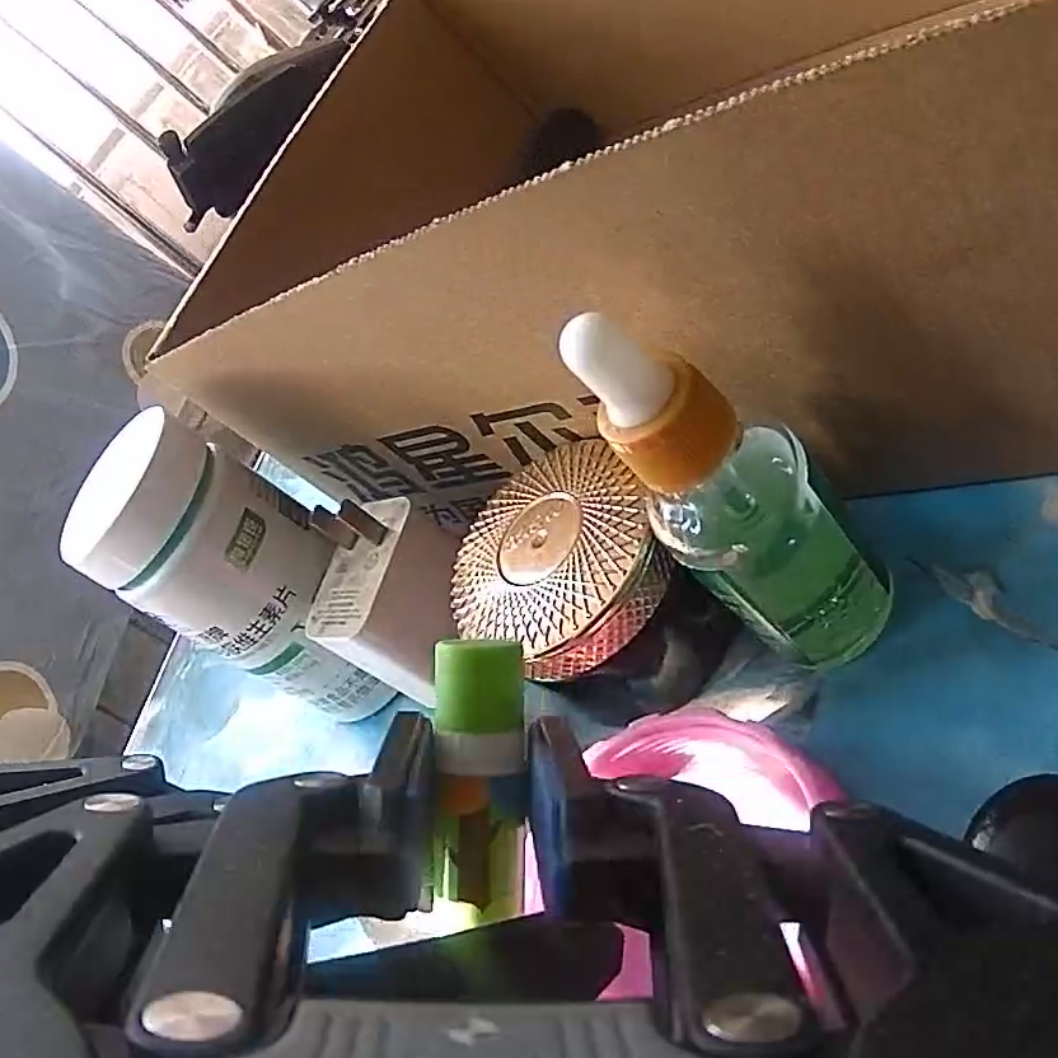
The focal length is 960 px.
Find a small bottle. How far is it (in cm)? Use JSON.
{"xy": [738, 500], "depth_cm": 16.4}
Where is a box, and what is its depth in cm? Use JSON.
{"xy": [1014, 98], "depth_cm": 10.8}
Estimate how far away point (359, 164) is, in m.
0.334
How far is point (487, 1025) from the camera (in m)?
0.055
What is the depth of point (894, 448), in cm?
19.3
